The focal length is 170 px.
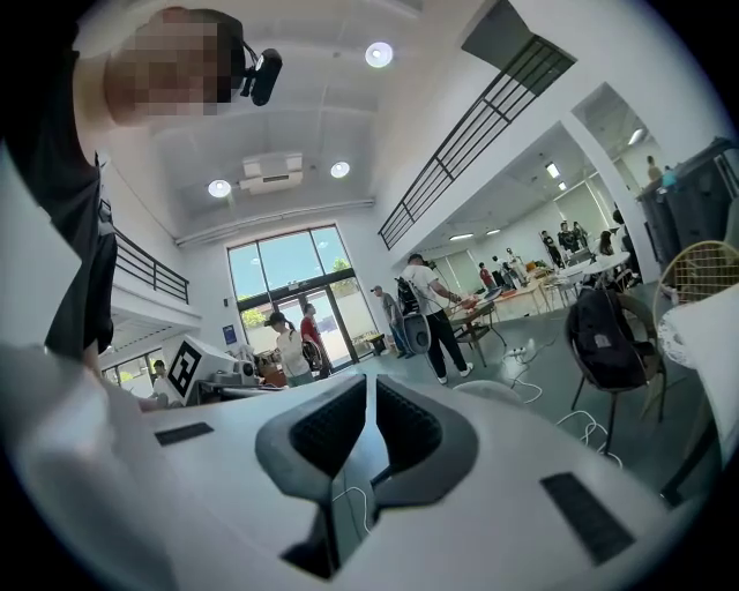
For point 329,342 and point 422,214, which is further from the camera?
point 329,342

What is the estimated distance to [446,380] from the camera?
1.882 m

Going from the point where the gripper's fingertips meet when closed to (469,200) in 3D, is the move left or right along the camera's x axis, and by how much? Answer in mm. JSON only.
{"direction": "right", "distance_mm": 1887}

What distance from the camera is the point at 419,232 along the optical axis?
13.978 feet

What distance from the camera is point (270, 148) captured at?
3.140 metres

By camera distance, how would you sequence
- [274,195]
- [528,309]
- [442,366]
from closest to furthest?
[442,366] → [528,309] → [274,195]

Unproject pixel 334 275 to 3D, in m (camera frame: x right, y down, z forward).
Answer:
(-1.123, -0.458, 5.153)

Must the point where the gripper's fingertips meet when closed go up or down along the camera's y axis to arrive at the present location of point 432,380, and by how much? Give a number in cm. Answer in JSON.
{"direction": "down", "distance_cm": 116.8}

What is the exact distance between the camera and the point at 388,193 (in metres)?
4.831

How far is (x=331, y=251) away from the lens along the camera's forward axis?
5.340 metres

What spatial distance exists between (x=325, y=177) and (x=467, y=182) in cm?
413.5

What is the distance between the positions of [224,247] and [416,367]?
5.608m

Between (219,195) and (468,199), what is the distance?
533.6 cm

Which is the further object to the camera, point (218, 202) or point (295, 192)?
point (295, 192)

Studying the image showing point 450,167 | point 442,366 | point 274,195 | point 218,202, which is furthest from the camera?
point 274,195

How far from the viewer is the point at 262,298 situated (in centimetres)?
426.6

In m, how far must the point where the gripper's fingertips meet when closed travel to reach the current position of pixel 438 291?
1.910

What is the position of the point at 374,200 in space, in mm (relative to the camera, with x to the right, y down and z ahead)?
(109, -3115, 5602)

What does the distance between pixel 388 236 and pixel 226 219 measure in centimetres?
486.3

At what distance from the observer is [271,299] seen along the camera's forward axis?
435.5 centimetres

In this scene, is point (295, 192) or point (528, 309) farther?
point (295, 192)

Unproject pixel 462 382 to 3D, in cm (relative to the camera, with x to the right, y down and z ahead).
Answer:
(101.9, 103.6, 168.9)

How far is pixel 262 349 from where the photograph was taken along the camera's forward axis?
3.928m

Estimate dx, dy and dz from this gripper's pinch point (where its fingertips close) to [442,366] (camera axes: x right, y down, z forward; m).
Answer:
(0.860, 0.859, 1.794)

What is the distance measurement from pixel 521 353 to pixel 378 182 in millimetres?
5681

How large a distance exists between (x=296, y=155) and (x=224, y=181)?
68.08 inches

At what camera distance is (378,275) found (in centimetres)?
547.1
